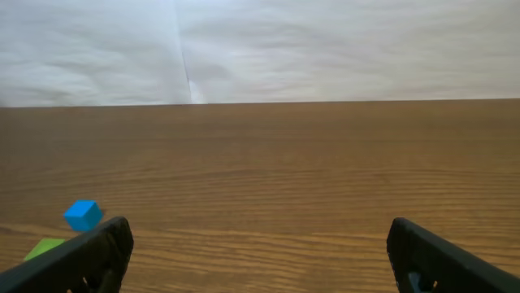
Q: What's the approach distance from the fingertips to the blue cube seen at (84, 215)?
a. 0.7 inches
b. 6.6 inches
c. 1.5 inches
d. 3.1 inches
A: b. 6.6 inches
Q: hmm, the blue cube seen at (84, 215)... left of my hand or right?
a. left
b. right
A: a. left
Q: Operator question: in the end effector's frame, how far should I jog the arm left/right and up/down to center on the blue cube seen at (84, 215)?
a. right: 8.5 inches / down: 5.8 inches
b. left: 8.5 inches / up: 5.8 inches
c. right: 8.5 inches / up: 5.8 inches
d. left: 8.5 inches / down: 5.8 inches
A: d. left: 8.5 inches / down: 5.8 inches
